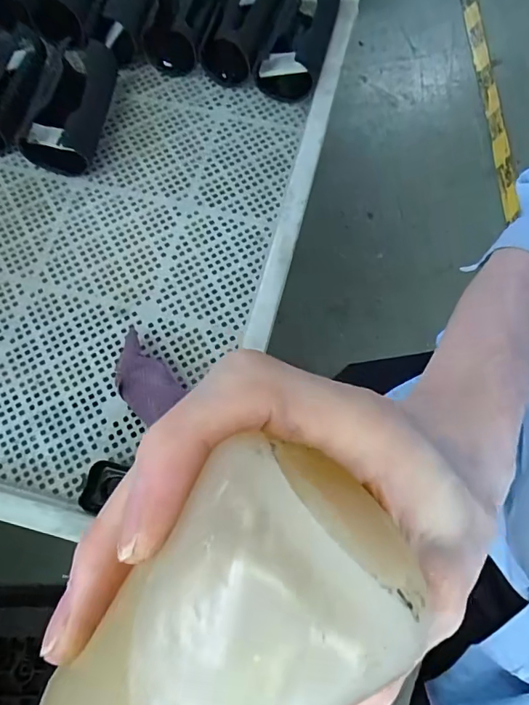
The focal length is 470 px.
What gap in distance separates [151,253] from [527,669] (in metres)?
0.54

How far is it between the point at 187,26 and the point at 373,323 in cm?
70.1

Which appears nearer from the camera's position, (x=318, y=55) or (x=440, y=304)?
(x=318, y=55)

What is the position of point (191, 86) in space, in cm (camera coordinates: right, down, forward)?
(-10.0, -36.4, 64.8)

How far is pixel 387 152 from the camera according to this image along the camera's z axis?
119.7 centimetres

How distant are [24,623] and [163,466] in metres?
0.88

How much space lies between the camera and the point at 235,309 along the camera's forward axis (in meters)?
0.56

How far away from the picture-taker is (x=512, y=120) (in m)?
1.24

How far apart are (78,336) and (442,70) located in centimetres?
123.4

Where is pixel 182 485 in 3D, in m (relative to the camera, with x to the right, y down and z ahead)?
(-0.018, 0.029, 0.103)

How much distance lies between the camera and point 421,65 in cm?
126.6

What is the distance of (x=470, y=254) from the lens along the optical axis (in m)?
1.11

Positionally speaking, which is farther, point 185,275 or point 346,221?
point 346,221

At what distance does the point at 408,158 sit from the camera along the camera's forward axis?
3.867 feet

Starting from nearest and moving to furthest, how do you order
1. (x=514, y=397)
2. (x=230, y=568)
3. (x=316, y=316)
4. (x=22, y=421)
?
1. (x=230, y=568)
2. (x=514, y=397)
3. (x=22, y=421)
4. (x=316, y=316)

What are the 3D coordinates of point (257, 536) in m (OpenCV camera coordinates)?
(-0.001, 0.037, 0.096)

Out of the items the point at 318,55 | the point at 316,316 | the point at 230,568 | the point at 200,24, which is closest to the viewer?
the point at 230,568

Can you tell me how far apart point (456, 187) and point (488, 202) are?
0.275ft

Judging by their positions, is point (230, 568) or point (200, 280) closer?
point (230, 568)

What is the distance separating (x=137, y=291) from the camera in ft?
1.85

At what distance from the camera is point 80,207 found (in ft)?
1.96

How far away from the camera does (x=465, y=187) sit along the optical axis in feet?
3.77

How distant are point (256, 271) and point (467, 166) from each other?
0.85m
